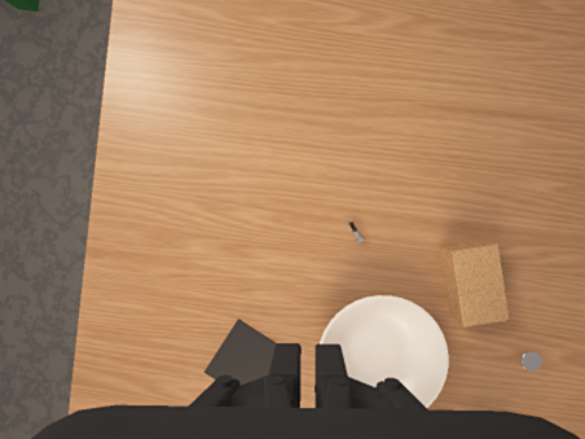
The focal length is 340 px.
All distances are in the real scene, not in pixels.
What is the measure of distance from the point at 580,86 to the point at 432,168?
189 millimetres

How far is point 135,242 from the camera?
0.404 meters

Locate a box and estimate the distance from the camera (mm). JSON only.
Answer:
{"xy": [475, 282], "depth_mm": 354}

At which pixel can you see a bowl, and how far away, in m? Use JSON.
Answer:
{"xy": [391, 345], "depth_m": 0.390}

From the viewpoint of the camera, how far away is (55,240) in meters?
1.283

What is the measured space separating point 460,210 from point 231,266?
271 mm

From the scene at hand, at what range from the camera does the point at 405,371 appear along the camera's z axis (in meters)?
0.388

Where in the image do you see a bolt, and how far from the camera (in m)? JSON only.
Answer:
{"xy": [356, 233], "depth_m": 0.384}

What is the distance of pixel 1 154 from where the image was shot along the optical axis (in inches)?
50.46

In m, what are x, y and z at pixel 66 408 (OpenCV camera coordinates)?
(-0.835, 0.700, 1.303)

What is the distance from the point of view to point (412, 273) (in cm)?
39.0

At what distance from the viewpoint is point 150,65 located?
0.396 meters

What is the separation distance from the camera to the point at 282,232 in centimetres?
39.6

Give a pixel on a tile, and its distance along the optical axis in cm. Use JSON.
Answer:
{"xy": [242, 355], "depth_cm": 40.1}

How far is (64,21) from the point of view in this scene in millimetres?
1254

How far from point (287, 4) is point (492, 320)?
413 mm

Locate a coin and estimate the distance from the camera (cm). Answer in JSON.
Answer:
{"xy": [531, 360], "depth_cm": 38.5}

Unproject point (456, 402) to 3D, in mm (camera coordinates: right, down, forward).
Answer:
(190, 211, 393)

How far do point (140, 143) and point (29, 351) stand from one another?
133.5 centimetres
